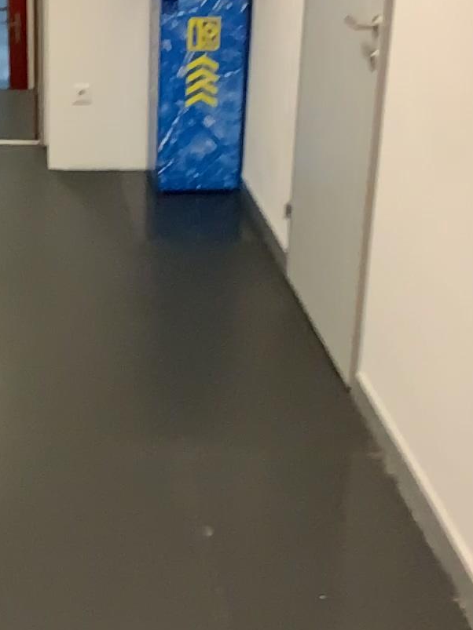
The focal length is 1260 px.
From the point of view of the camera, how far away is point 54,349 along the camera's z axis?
374 centimetres

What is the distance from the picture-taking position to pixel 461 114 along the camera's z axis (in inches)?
106

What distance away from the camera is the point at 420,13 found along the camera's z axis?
2.98 metres

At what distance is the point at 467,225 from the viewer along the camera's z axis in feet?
8.71

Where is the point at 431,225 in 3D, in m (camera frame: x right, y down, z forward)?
(0.44, -0.20, 2.89)

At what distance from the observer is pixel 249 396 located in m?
3.52

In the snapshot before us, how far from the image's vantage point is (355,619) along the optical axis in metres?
2.57

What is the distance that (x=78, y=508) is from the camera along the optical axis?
9.55 feet

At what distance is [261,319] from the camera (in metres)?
4.04

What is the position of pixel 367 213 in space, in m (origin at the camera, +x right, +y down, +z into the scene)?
(0.34, -0.27, 3.40)

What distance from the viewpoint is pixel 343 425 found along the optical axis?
3.37 m
